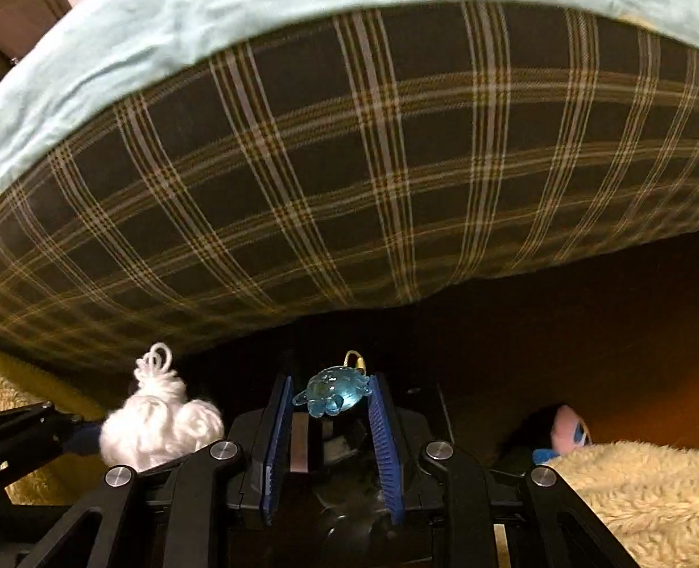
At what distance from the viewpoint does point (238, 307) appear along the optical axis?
0.611ft

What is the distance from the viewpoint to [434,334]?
420 mm

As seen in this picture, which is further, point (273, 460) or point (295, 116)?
point (295, 116)

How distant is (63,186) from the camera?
10.3 centimetres

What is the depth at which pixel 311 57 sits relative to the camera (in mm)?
87

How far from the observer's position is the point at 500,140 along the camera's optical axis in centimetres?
11.6

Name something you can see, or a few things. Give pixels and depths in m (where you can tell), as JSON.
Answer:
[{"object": "yellow fluffy rug", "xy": [669, 512]}, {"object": "small blue turtle charm", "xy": [334, 396], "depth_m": 0.116}]

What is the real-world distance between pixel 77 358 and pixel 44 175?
20.0 cm

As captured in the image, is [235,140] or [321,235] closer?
[235,140]

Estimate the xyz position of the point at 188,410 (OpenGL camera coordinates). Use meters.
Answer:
(-0.073, -0.057, -0.139)

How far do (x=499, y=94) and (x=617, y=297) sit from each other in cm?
47.8

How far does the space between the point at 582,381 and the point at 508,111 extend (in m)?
0.41

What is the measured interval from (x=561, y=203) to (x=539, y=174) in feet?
0.10

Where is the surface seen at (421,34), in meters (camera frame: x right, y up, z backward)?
(0.022, 0.074, -0.083)

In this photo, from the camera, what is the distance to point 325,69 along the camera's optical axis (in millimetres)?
90

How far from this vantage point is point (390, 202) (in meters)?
0.14

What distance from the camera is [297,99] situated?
9.7cm

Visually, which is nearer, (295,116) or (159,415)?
(295,116)
